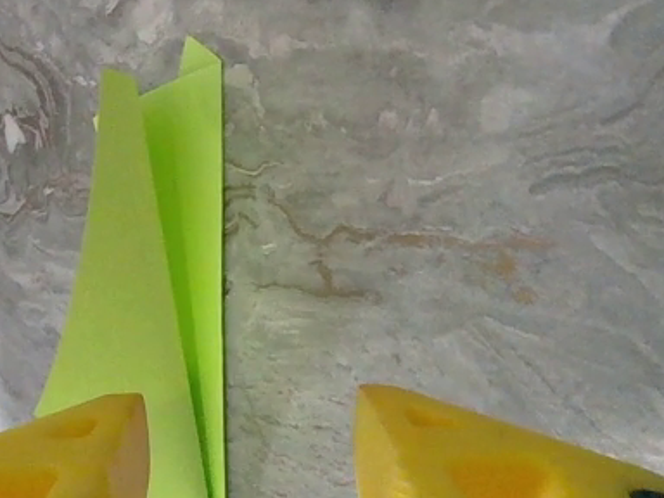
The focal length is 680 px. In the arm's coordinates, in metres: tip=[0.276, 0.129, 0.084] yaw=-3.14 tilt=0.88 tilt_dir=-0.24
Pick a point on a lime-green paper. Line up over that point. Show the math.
Lime-green paper: at (144, 322)
Where the gripper would land: (514, 279)
Offset right in the picture ≈ -0.103 m
Offset up in the picture ≈ -0.040 m
Picture right, in the arm's axes = (cos(yaw), sin(yaw)) = (cos(-3.14), sin(-3.14)) = (-1.000, -0.002)
Picture up, in the arm's axes = (-sin(yaw), cos(yaw)) = (0.002, -1.000)
Move = offset right × picture right + offset up × picture up = -0.103 × (-1.000, -0.002) + (-0.040) × (0.002, -1.000) = (0.103, 0.040) m
New position = tip + move = (0.276, 0.129) + (0.103, 0.040) = (0.379, 0.169) m
Distance to move = √(0.103² + 0.040²) = 0.110 m
Lined up already (within 0.02 m)? 0.110 ≥ 0.02, so no
